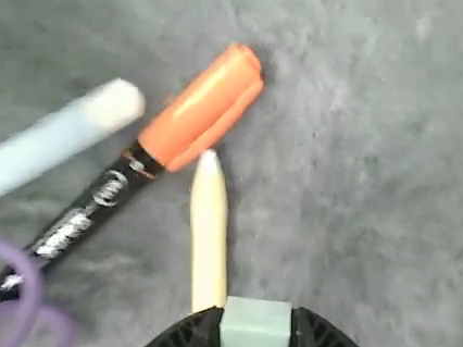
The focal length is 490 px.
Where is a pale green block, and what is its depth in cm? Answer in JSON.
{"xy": [253, 336], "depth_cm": 11.9}
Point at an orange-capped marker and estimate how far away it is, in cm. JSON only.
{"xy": [123, 176], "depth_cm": 14.3}
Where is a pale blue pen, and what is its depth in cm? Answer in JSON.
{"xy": [34, 158], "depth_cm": 14.3}
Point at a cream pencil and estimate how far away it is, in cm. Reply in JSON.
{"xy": [210, 233], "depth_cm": 15.0}
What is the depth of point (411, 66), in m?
0.147
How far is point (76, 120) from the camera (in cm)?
13.9
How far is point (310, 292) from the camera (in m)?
0.163
